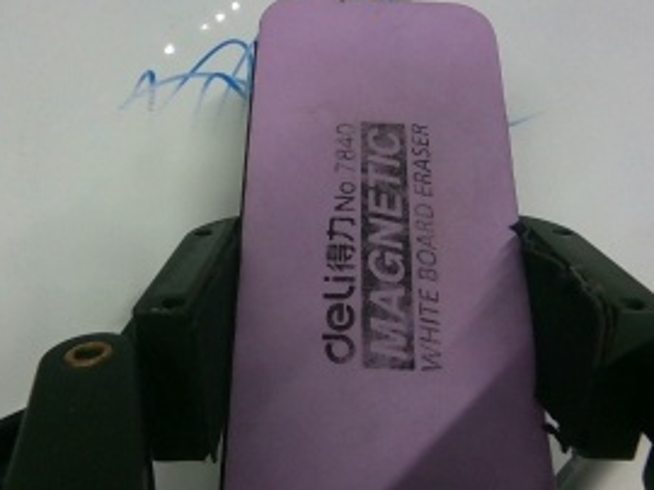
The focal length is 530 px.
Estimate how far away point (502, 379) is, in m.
0.08
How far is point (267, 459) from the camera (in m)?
0.07
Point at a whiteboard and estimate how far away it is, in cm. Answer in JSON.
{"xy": [25, 163], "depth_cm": 13.5}
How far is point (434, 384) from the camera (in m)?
0.08
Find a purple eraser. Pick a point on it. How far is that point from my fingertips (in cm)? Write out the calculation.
Where the fingertips would meet: pixel (371, 275), depth ≈ 11.4 cm
Purple eraser: pixel (386, 435), depth ≈ 7.4 cm
Forward = object depth - fingertip depth = 7.4 - 11.4 = -4.0 cm
Right of the fingertips ≈ -0.1 cm
Down from the fingertips ≈ 2.0 cm
Straight-line distance = √(forward² + right² + down²) = √((-4.0)² + (-0.1)² + 2.0²) = 4.5 cm
